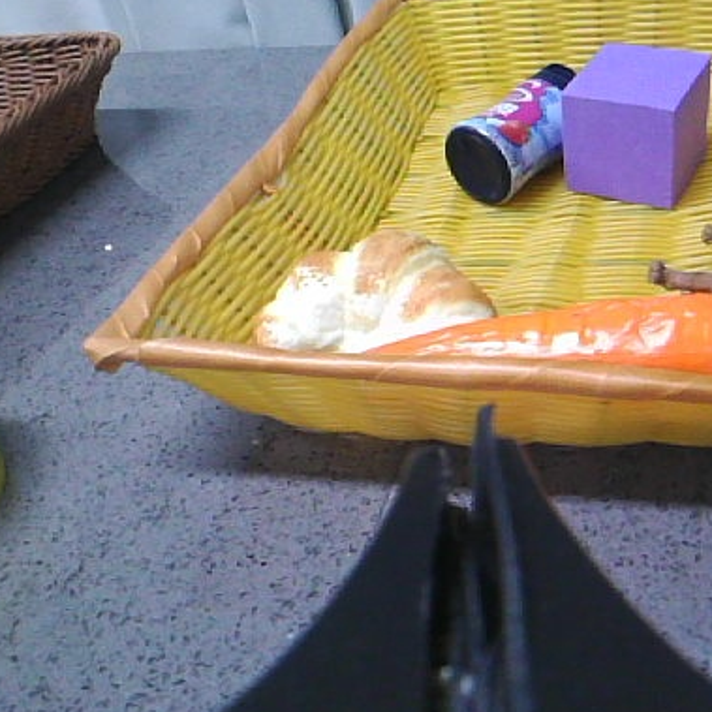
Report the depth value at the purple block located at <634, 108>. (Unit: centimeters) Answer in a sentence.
The depth is 44.9 centimetres.
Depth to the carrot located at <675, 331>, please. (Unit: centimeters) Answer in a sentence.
The camera is 30.0 centimetres from the carrot located at <675, 331>.
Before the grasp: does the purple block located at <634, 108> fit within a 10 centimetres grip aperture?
Yes
